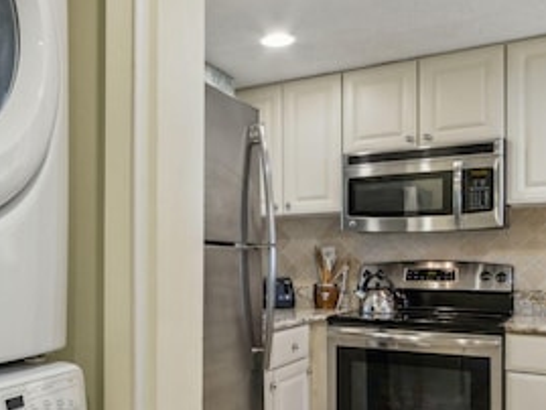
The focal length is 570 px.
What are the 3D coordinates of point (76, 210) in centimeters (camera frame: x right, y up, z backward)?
(-35, -1, -97)

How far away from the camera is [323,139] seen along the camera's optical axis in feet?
11.2

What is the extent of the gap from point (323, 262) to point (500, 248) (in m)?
0.91

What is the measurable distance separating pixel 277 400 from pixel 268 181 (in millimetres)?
1108

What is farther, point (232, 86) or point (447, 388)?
point (232, 86)

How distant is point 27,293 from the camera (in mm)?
747

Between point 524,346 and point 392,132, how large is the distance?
1.22 metres

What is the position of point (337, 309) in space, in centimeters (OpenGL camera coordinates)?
(35, -62, -345)

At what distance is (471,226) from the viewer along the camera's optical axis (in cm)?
300

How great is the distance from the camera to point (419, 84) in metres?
3.22

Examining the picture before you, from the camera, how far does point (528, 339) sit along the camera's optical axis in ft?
8.81

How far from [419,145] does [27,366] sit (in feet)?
8.75

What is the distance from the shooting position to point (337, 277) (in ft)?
11.7

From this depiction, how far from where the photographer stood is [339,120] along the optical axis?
3378mm

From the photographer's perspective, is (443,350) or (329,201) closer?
(443,350)

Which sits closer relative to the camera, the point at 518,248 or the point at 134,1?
the point at 134,1

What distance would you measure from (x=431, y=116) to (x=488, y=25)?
0.47 m

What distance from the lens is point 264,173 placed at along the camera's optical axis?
6.39ft

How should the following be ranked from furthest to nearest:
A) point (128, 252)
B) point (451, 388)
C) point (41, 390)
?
point (451, 388) > point (128, 252) > point (41, 390)

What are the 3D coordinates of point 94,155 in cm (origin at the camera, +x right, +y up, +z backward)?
(-31, 9, -97)

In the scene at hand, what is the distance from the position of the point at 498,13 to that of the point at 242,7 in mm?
1079

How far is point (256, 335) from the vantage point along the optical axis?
1.88 meters

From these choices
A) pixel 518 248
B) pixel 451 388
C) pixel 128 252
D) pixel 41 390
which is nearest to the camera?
pixel 41 390
